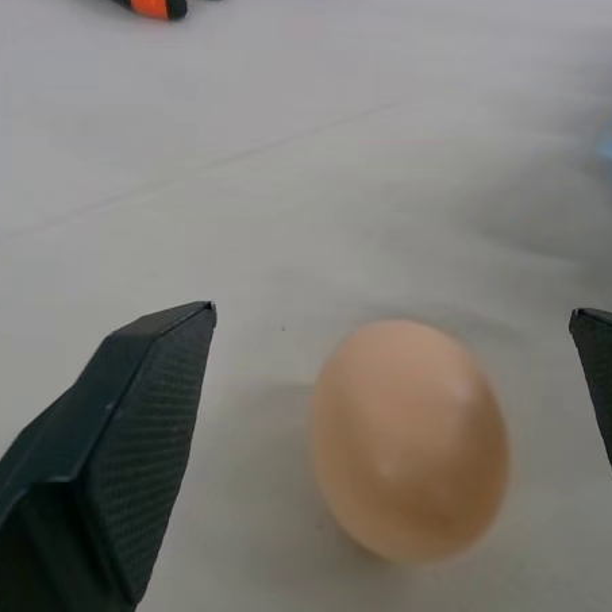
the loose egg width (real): 0.037 m
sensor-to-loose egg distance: 0.093 m
